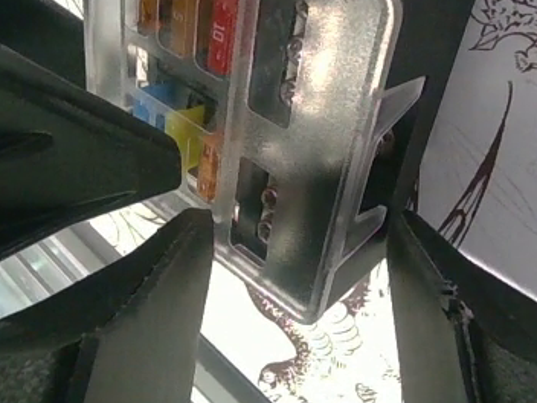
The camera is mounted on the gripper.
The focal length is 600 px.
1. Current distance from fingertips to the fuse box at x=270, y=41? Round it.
5 cm.
